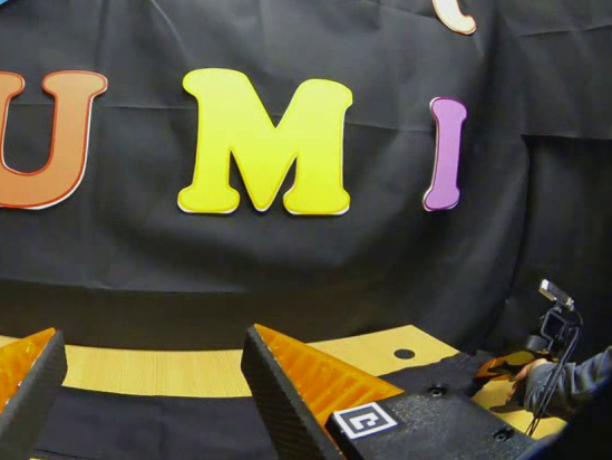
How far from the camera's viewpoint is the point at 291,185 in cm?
69.2

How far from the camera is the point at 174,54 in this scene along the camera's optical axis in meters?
0.544

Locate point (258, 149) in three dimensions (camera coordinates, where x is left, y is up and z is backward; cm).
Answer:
(8.5, 16.9, -64.2)

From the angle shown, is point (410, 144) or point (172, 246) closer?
point (172, 246)

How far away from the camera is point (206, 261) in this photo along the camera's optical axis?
635 millimetres

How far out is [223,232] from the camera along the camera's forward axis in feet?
2.091

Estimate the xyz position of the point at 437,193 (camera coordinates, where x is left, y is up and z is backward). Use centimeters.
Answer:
(-31.7, 8.3, -80.3)

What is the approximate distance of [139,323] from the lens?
610 millimetres

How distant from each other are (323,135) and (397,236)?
0.303 metres

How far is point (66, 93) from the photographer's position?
18.47 inches

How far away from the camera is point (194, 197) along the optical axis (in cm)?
60.1

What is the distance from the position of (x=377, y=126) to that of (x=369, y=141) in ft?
0.144

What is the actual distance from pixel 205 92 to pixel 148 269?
38.1cm

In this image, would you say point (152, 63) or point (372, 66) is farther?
point (372, 66)

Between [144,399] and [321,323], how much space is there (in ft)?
1.461

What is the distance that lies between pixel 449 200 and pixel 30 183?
0.890 metres

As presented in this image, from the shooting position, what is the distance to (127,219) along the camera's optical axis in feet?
1.815

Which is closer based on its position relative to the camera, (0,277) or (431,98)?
(0,277)

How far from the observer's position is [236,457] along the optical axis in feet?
1.259

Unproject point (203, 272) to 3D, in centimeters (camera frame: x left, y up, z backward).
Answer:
(18.6, -9.2, -63.8)

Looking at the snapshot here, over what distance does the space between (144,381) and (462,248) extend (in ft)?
2.651
